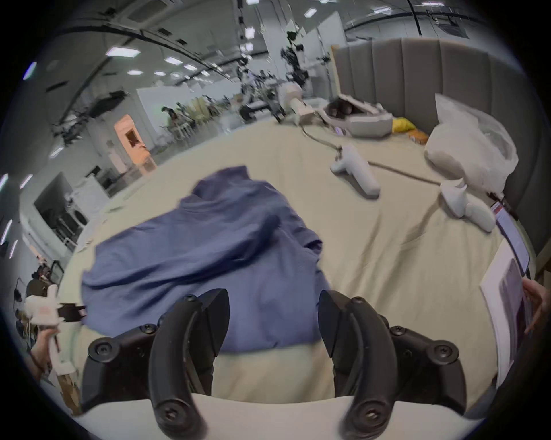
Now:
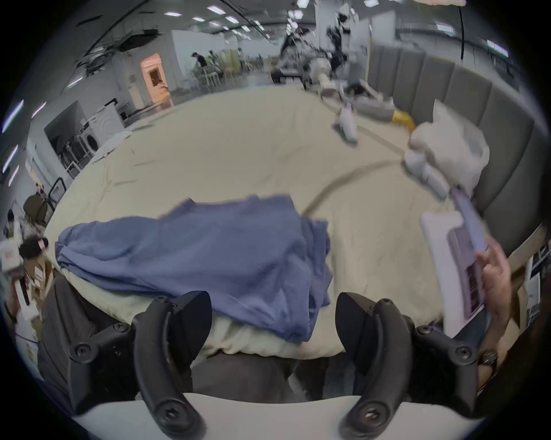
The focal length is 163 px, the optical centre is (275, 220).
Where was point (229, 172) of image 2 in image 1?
hidden
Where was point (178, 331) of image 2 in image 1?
on the gripper
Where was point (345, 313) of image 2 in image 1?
on the gripper
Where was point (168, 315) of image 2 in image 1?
on the gripper
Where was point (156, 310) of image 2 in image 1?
on the gripper
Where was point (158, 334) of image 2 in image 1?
on the gripper
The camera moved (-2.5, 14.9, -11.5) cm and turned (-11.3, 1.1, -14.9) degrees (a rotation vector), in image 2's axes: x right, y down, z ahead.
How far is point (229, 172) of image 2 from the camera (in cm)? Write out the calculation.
Same point in image 1: hidden, so can't triangulate
Estimated depth ≈ 29.3 cm
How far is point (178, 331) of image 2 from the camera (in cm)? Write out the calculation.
Same point in image 1: it moves with the camera, so can't triangulate
Estimated depth ≈ 5.9 cm
